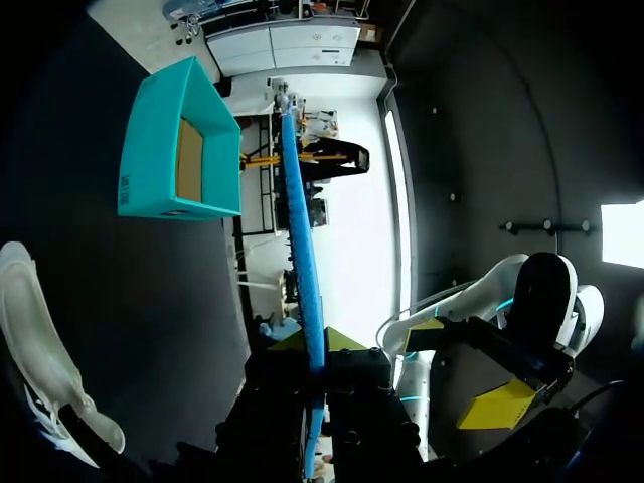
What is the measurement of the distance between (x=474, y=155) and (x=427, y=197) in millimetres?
1028

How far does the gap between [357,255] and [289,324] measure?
1428 millimetres

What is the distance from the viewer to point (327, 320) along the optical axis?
317.0 centimetres

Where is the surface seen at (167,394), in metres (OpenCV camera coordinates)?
(-0.324, 0.314, 0.278)

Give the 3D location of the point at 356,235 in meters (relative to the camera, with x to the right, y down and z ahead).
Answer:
(0.542, -0.162, 3.139)

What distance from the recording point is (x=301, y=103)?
9.408ft

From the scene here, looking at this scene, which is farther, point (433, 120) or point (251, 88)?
point (433, 120)

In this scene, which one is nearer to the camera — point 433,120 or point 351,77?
point 351,77

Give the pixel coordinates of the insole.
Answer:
(303, 253)

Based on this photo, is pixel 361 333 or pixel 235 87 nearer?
pixel 235 87

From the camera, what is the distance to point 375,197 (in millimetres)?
3153

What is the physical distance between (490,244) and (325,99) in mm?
3351

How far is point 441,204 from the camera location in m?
2.877

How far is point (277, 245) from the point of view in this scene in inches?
121.33

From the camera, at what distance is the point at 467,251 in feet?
8.245

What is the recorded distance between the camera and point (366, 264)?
10.450ft

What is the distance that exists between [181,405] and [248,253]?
2.865 m

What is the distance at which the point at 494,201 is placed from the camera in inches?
74.07
